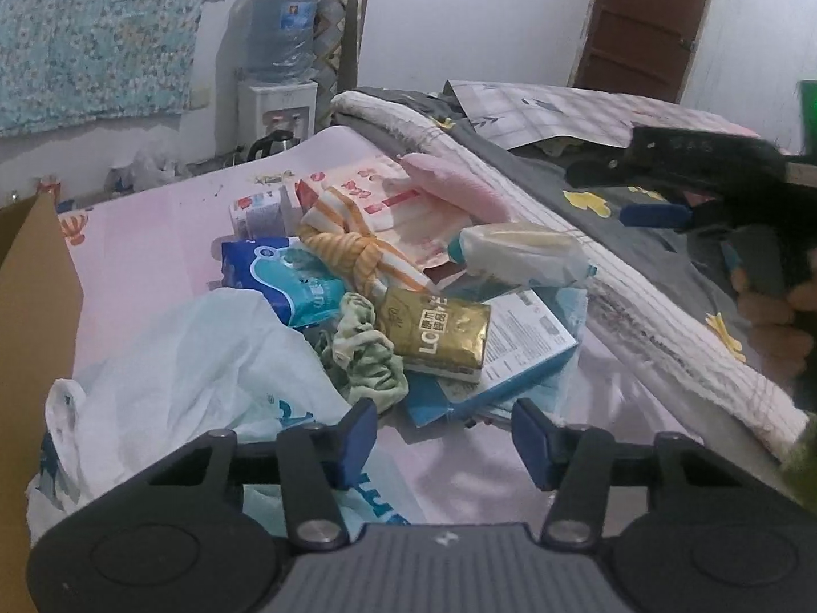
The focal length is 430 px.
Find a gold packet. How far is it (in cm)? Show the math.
Location: (439, 334)
Endpoints: (379, 324), (485, 344)
Apparent size = sqrt((485 - 379)^2 + (344 - 324)^2) = 108 px
Actual size ≈ 6.9 cm
Depth = focal length * actual size / apparent size = 430 * 6.9 / 108 = 27.5 cm
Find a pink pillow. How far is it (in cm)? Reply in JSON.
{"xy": [445, 180], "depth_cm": 37.6}
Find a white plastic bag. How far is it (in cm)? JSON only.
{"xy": [217, 362], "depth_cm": 16.0}
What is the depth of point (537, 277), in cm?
33.2
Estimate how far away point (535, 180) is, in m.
0.50
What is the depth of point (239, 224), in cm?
36.5
